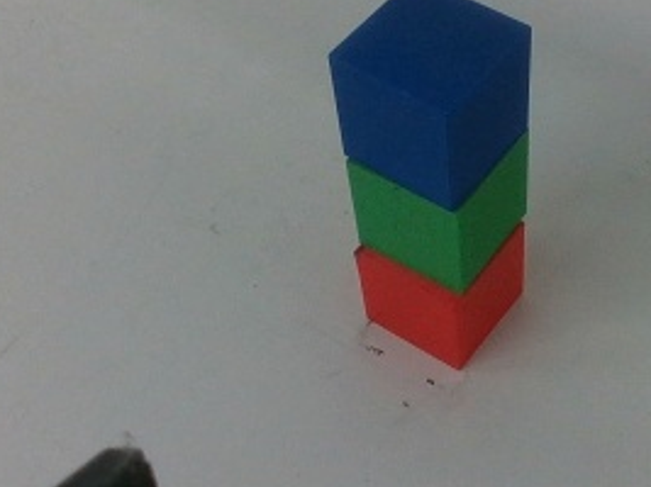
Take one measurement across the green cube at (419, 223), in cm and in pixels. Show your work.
Real span ≈ 6.6 cm
Endpoints: (360, 233), (526, 207)
Span in pixels = √((526 - 360)² + (233 - 207)²) = 168 px
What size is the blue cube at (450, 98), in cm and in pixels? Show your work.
Real span ≈ 7.4 cm
Endpoints: (342, 42), (521, 135)
Span in pixels = √((521 - 342)² + (135 - 42)²) = 202 px
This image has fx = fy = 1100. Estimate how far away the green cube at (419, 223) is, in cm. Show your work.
Distance from the camera = focal length × real span / span in pixels = 1100 × 6.6 / 168 = 43.2 cm
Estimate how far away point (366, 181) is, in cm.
40.6
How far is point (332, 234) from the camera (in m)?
0.515
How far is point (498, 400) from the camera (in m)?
0.462
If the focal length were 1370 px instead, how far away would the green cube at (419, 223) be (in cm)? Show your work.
Distance from the camera = focal length × real span / span in pixels = 1370 × 6.6 / 168 = 53.8 cm
